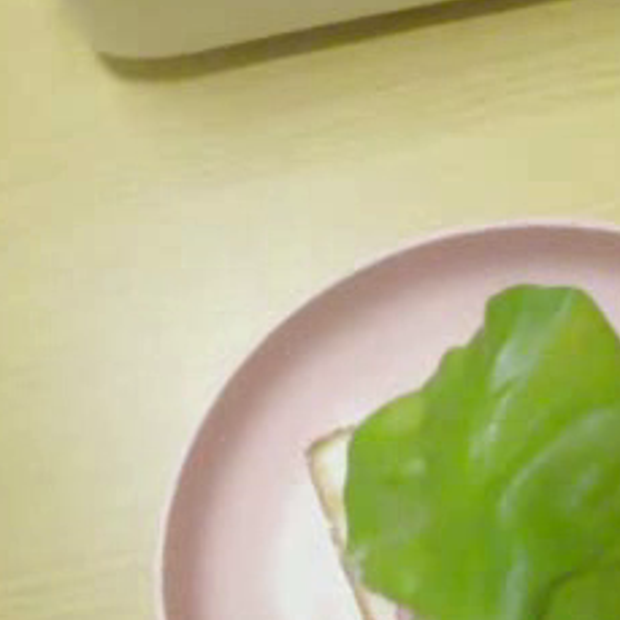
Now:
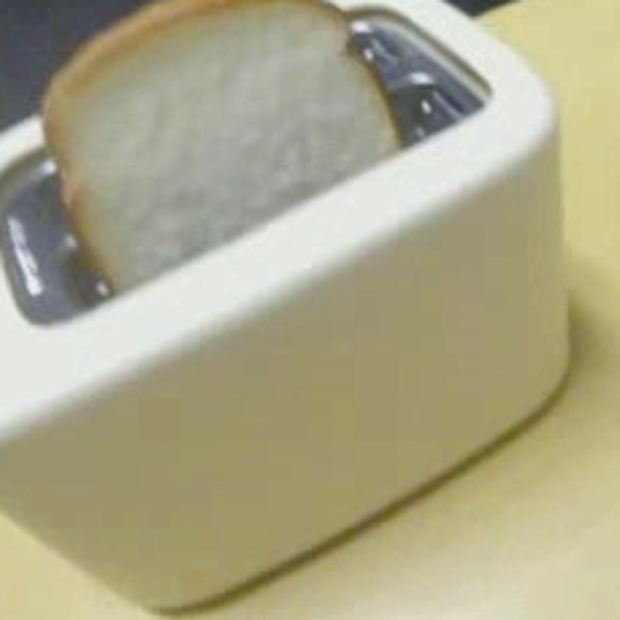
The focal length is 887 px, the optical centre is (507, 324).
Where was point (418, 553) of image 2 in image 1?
[408, 89]
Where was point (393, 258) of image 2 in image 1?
out of view
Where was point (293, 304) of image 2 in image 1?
out of view
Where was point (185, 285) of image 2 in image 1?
out of view
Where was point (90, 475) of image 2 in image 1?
out of view
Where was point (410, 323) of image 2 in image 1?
out of view
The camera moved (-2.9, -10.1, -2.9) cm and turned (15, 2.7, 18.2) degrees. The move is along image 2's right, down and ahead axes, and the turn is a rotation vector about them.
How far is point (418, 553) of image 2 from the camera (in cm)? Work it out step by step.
Same point in image 1: (408, 89)
Lens distortion: too large to triangulate
Depth ≈ 33.8 cm
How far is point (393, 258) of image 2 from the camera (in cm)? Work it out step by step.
Same point in image 1: out of view, so can't triangulate
Depth ≈ 23.7 cm
